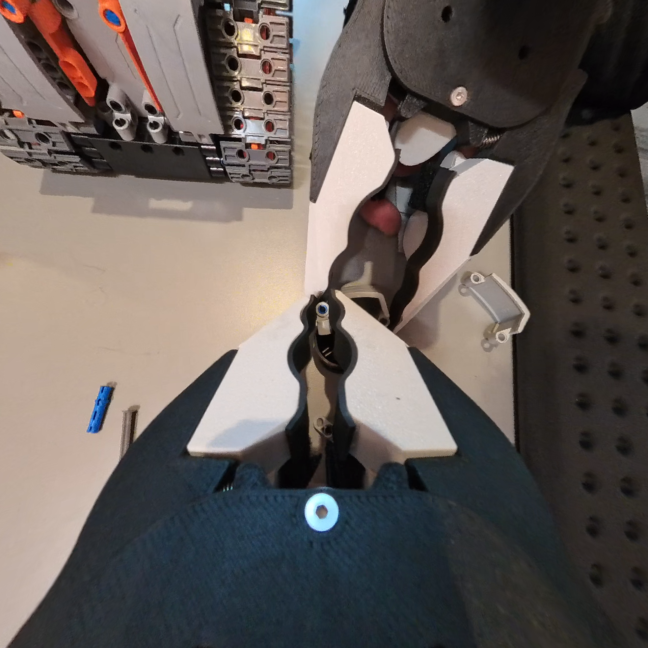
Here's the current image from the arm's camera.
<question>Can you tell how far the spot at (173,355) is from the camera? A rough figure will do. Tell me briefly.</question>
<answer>About 16 cm from the camera.</answer>
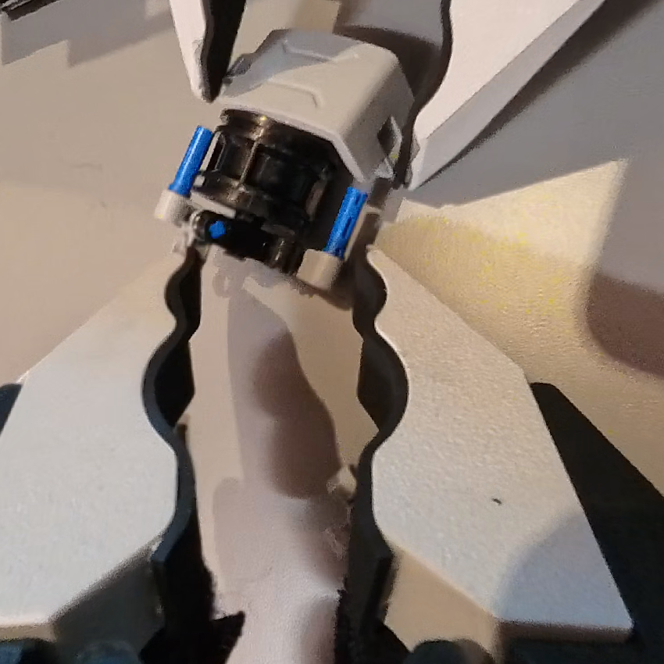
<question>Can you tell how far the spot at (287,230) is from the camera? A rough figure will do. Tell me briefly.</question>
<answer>About 14 cm from the camera.</answer>
